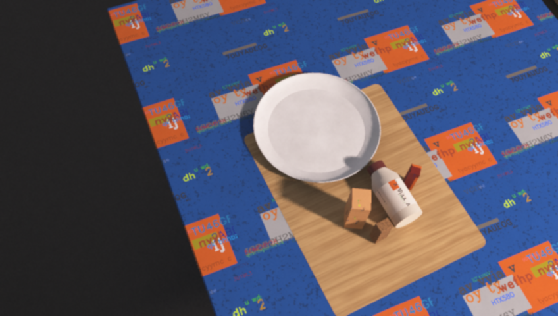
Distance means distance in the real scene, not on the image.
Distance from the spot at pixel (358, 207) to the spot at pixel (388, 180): 8.9 centimetres
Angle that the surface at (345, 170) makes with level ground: 23 degrees
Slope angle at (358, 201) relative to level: 0 degrees
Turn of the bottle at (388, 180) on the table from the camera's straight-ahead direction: 30 degrees
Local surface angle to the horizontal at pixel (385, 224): 1 degree
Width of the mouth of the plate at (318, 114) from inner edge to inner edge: 21.7 centimetres
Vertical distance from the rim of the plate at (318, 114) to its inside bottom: 1.4 centimetres
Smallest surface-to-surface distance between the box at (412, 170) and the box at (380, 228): 8.4 centimetres
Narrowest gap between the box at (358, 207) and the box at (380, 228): 1.5 centimetres
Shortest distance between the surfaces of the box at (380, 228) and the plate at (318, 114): 9.7 centimetres
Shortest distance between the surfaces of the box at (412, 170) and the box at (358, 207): 8.0 centimetres
